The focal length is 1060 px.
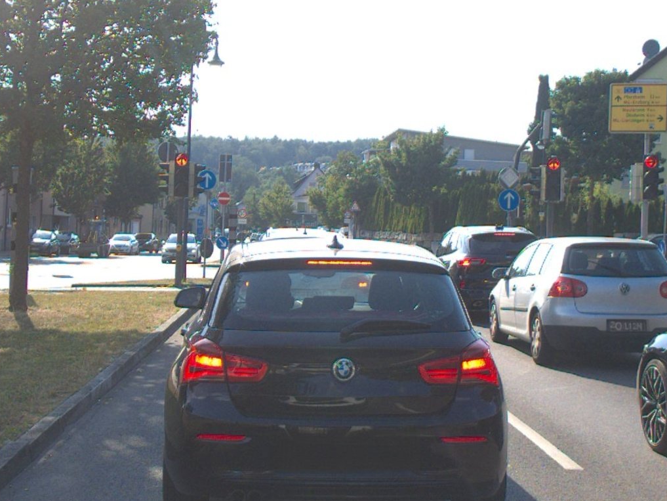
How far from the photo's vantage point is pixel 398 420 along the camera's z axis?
4836 mm

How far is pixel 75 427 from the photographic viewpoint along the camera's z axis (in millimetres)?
8065

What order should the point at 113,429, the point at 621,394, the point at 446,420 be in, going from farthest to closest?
the point at 621,394
the point at 113,429
the point at 446,420

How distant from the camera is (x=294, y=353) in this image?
16.1ft

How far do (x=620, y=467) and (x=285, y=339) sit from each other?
322cm

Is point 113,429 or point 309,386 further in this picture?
point 113,429

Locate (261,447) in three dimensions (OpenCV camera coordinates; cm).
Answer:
(-33, 87, 492)

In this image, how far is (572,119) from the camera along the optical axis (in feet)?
176

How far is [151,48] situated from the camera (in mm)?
16764

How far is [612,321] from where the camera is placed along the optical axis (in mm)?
12160

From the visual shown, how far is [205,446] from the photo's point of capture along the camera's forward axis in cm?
485

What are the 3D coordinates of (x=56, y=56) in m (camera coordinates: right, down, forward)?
(-3.84, -2.55, 14.47)

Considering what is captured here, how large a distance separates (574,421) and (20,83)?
33.3 ft

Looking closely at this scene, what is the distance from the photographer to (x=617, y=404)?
378 inches

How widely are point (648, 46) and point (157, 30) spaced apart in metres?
65.9

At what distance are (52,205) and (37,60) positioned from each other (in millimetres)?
64860

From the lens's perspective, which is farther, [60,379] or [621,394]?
[621,394]

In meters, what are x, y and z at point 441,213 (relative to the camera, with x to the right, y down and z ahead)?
(6.56, -2.20, 65.16)

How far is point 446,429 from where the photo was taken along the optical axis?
15.8 ft

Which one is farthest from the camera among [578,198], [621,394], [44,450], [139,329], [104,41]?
[578,198]

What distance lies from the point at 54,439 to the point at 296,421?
315 centimetres

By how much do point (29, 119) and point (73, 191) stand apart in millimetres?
61640

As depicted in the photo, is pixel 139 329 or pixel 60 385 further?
pixel 139 329
